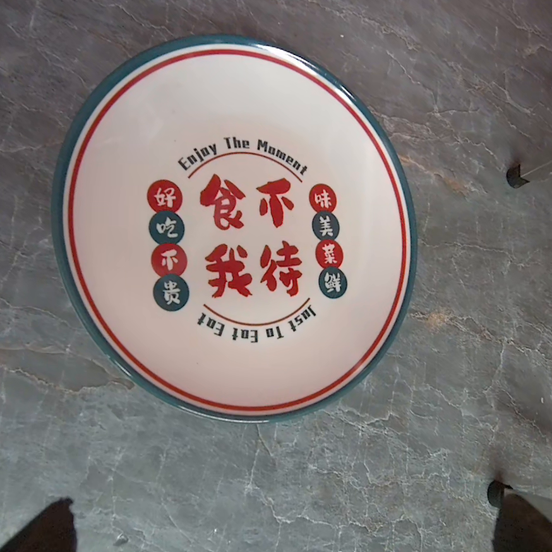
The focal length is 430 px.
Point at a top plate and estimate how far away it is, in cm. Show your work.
Pixel: (234, 206)
Edge pixels: (233, 36), (233, 419)
Apparent size = 419 − 36 = 383 px
Actual size ≈ 19.8 cm
Depth = focal length × actual size / apparent size = 430 × 19.8 / 383 = 22.2 cm
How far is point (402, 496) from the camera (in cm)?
27.3
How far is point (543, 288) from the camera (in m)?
0.343
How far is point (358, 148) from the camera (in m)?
0.271
